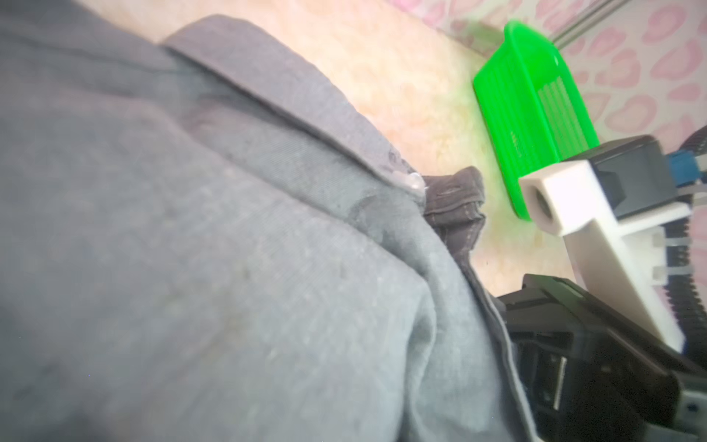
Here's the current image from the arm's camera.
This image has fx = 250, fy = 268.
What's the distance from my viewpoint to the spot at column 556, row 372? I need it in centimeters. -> 12.2 centimeters
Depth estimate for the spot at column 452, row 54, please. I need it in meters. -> 0.515 meters
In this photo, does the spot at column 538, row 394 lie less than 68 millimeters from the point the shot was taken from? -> nope
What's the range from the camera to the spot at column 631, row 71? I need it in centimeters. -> 52.0 centimeters
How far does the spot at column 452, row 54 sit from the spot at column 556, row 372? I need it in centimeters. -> 57.0 centimeters
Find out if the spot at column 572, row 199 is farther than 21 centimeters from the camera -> nope
